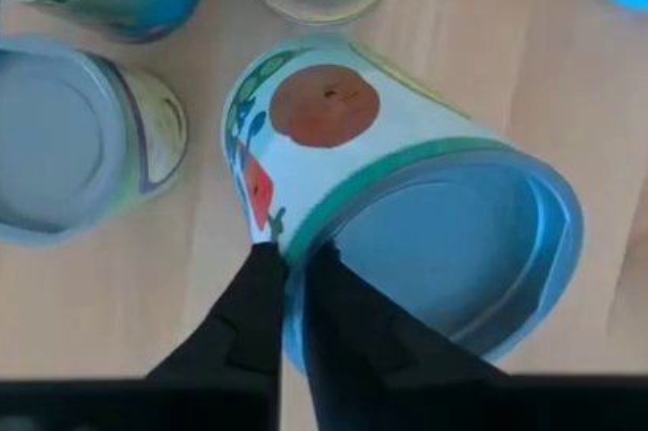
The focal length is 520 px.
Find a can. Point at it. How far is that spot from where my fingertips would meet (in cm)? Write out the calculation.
Where the fingertips would meet: pixel (300, 270), depth ≈ 10.9 cm
Can: pixel (59, 128), depth ≈ 15.3 cm
Ahead = object depth - fingertip depth = 15.3 - 10.9 = 4.4 cm
Right of the fingertips ≈ -6.8 cm
Down from the fingertips ≈ -3.5 cm
Straight-line distance = √(ahead² + right² + down²) = √(4.4² + (-6.8)² + (-3.5)²) = 8.8 cm
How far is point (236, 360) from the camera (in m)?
0.061
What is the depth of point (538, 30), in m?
0.342
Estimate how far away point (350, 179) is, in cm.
9.9
